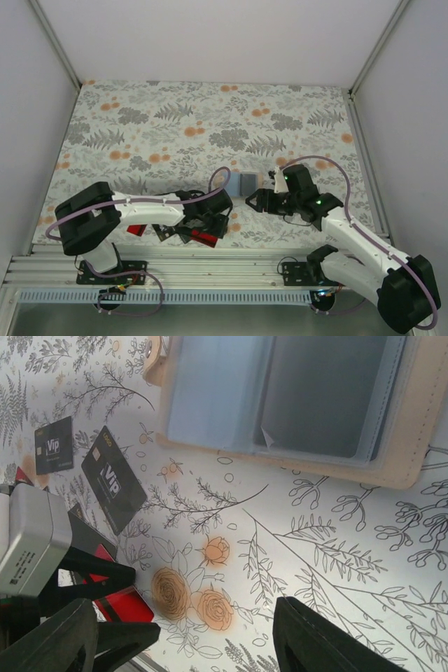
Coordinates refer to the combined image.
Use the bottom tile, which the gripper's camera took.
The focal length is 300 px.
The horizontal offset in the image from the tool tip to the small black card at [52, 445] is 152 millimetres left.
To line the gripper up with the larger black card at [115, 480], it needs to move 65 millimetres left.
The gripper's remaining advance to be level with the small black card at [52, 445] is 253 millimetres.
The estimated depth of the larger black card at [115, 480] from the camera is 262 millimetres.
